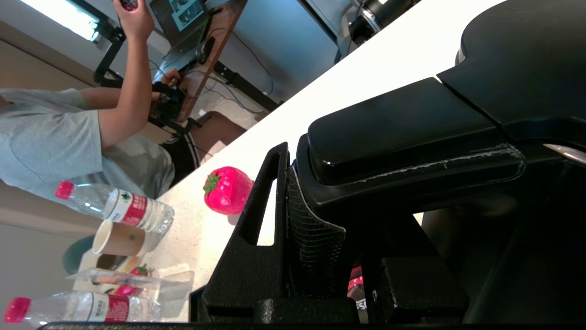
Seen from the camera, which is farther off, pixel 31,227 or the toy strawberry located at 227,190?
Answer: Farther: pixel 31,227
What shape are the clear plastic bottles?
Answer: Roughly cylindrical, narrowing at the neck
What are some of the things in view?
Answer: Bottles, a strawberry, a cup, a laptop, a person, a black gripper
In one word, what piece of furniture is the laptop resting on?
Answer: Desk
